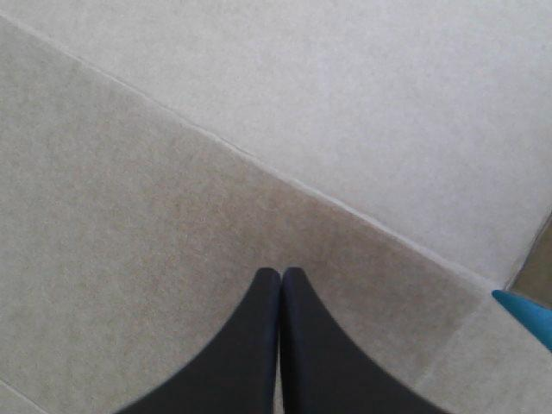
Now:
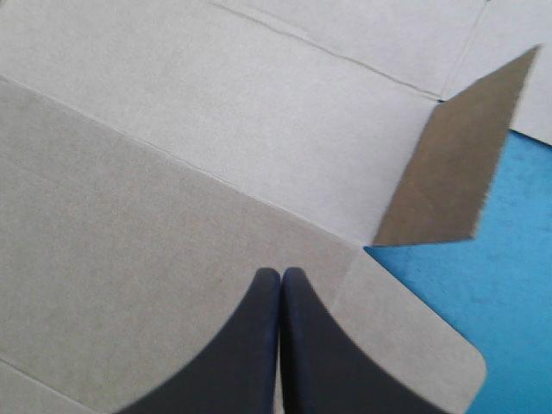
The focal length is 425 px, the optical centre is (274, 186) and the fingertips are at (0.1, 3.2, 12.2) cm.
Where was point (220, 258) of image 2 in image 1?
[234, 273]
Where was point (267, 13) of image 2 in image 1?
out of view
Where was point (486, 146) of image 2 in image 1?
out of view
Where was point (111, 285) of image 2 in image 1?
[84, 289]
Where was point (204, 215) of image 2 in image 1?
[209, 204]
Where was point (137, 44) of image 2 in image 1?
out of view
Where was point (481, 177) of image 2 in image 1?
out of view
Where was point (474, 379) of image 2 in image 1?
out of view
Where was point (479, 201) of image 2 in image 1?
out of view
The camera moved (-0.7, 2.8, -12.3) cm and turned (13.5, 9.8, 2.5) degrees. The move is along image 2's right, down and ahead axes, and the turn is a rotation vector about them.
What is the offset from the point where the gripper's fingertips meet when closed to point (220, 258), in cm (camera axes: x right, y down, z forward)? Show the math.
In image 1: (234, 273)
Lens distortion: small
With the camera's turn undone = (234, 273) rotated by (-13.5, -9.8, -2.5) degrees = (158, 394)
Disparity in y = 394 - 258 = 136 px
Pixels from centre = 394 - 186 = 208 px
Depth = (focal length * move down - pixels from centre * move ahead) / disparity = (425 * 2.8 - 208 * (-12.3)) / 136 = (1190 - (-2558.4)) / 136 = 3748.4 / 136 = 27.6 cm
Right of the camera = (x - centre x) * depth / focal length = (220 - 274) * 27.6 / 425 = -3.5 cm
Down from the camera = (y - centre y) * depth / focal length = (258 - 186) * 27.6 / 425 = 4.7 cm
From the fingertips = (right, down, depth) - fingertips = (-3.5, 4.7, 27.6) - (0.1, 3.2, 12.2) = (-3.6, 1.5, 15.4) cm
Is that point where the fingertips would close? no
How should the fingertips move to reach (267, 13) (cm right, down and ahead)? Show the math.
In image 1: out of view, so can't triangulate
Depth by eye: about 26.9 cm
Right of the camera = (x - centre x) * depth / focal length = (267 - 274) * 26.9 / 425 = -0.4 cm
Down from the camera = (y - centre y) * depth / focal length = (13 - 186) * 26.9 / 425 = -10.9 cm
From the fingertips = (right, down, depth) - fingertips = (-0.4, -10.9, 26.9) - (0.1, 3.2, 12.2) = (-0.5, -14.1, 14.7) cm
Is that point where the fingertips would close? no
